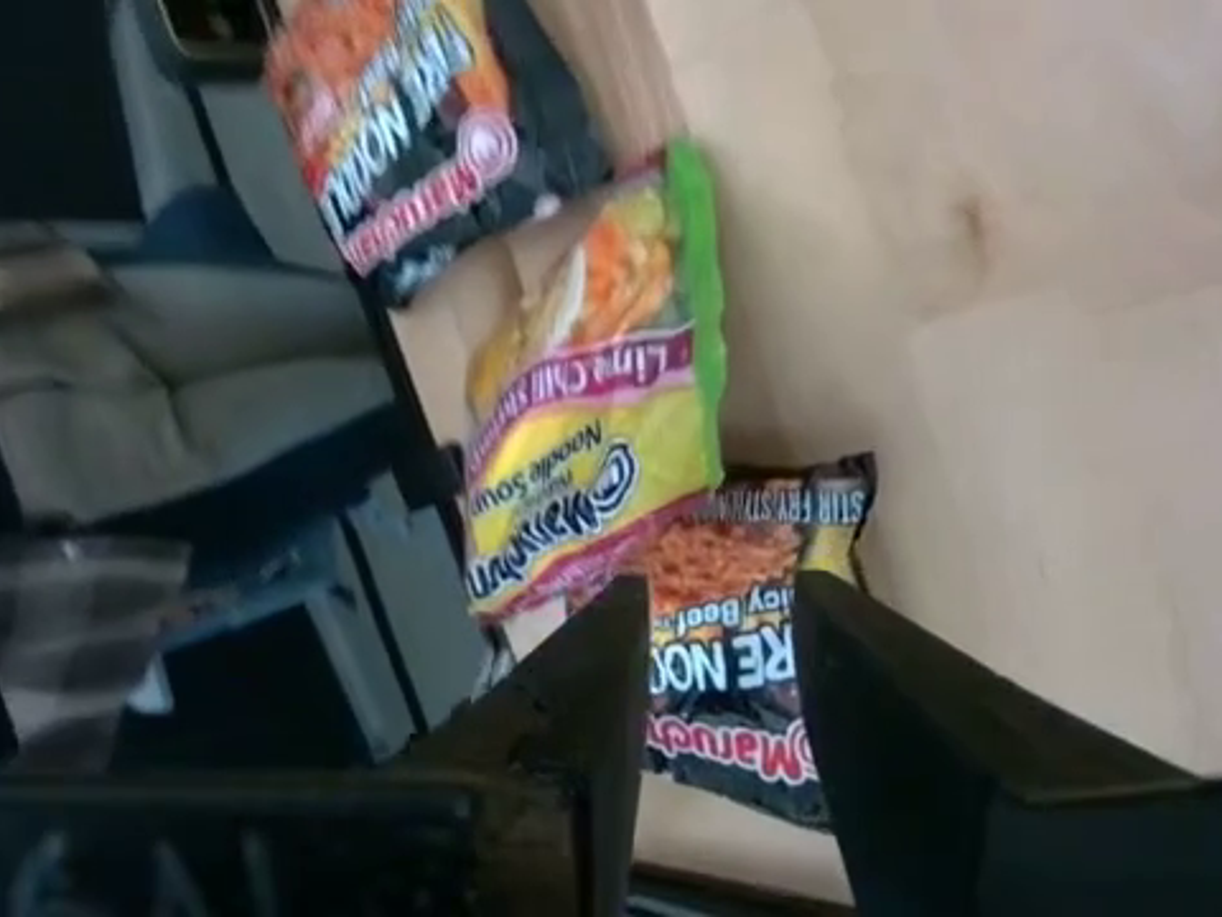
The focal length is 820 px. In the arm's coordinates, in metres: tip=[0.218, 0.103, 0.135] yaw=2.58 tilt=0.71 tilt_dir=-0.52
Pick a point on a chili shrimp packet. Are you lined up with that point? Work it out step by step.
Chili shrimp packet: pixel (596, 368)
Where the gripper would land, going straight down: (1039, 375)
Offset right in the picture ≈ -0.104 m
Offset up in the picture ≈ -0.008 m
Picture right, in the arm's axes = (cos(yaw), sin(yaw)) = (cos(2.58), sin(2.58)) = (-0.846, 0.533)
Picture up, in the arm's axes = (-sin(yaw), cos(yaw)) = (-0.533, -0.846)
Move = offset right × picture right + offset up × picture up = -0.104 × (-0.846, 0.533) + (-0.008) × (-0.533, -0.846) = (0.092, -0.049) m
New position = tip + move = (0.218, 0.103) + (0.092, -0.049) = (0.310, 0.054) m
Distance to move = √(0.092² + (-0.049)²) = 0.104 m
Lined up (within 0.02 m)? 0.104 ≥ 0.02, so no
